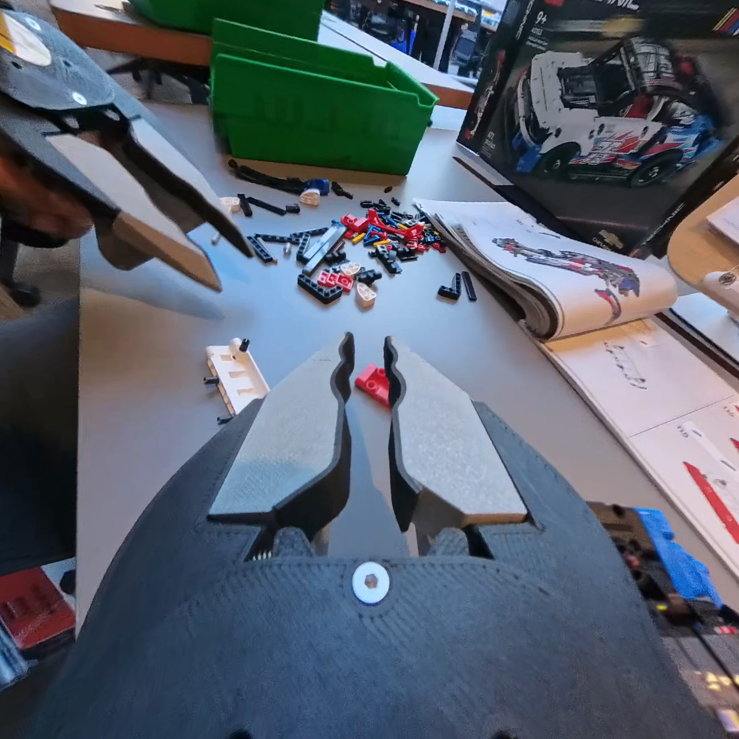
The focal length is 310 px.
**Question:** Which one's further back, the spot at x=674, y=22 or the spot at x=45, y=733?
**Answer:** the spot at x=674, y=22

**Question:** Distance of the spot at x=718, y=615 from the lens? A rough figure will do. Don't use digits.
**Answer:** five inches

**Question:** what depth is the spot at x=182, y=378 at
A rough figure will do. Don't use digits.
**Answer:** eight inches

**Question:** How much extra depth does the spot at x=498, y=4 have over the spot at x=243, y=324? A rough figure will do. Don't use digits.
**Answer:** eighty-one inches

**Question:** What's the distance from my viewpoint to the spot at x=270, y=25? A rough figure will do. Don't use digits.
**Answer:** twenty inches

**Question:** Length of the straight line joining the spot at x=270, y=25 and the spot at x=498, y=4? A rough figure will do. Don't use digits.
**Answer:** one hundred eighteen inches

